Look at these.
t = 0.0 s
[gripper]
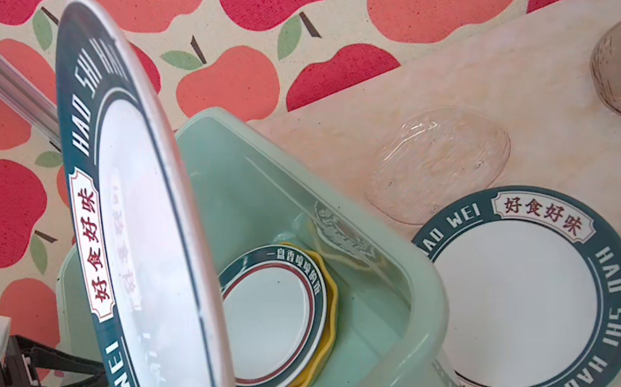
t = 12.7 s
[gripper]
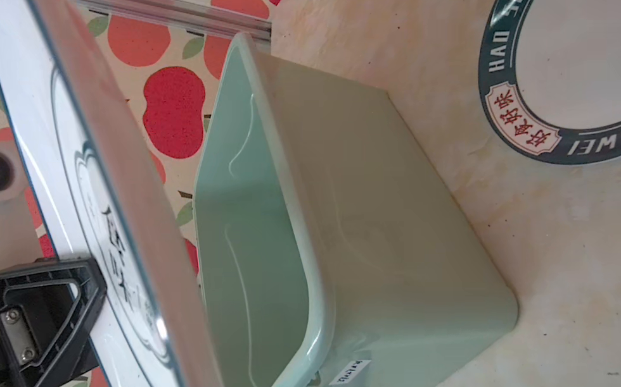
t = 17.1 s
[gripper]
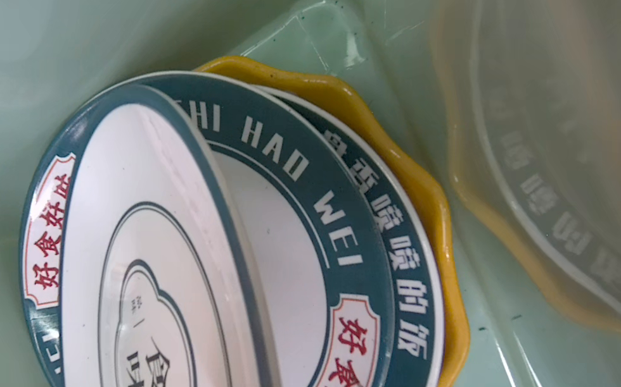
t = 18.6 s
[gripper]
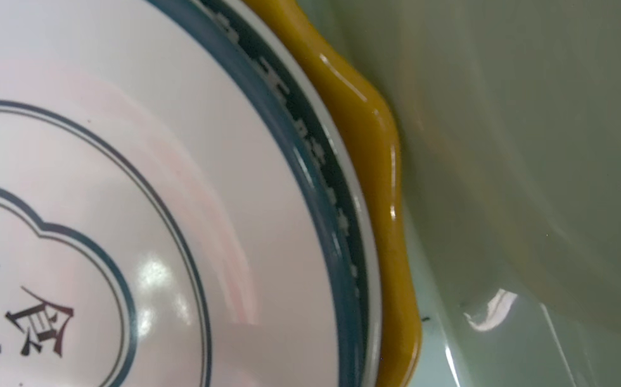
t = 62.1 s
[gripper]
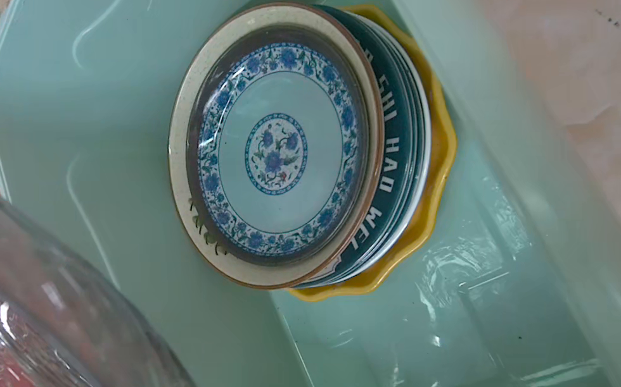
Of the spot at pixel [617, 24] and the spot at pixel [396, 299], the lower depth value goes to the spot at pixel [617, 24].
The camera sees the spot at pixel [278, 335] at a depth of 35.4 cm.
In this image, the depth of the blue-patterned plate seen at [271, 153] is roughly 31.2 cm.
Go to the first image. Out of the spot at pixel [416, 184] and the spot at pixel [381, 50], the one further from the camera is the spot at pixel [381, 50].
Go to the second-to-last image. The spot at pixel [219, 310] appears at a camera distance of 9.7 cm.
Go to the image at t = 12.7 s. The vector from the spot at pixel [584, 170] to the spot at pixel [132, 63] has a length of 78.9 cm.
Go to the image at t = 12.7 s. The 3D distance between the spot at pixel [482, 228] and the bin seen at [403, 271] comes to 12.2 cm.
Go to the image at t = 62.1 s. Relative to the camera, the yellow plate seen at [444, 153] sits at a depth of 27.4 cm.
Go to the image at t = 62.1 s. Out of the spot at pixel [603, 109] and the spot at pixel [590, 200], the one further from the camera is the spot at pixel [603, 109].
